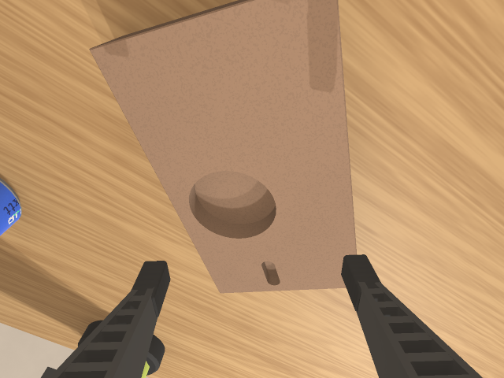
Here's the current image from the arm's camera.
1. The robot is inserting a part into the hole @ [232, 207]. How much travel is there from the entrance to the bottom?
0.01 metres
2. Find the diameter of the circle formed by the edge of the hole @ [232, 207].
0.05 metres
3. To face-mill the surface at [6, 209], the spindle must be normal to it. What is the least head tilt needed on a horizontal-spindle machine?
0 deg
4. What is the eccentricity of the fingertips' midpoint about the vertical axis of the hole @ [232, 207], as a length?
0.02 metres
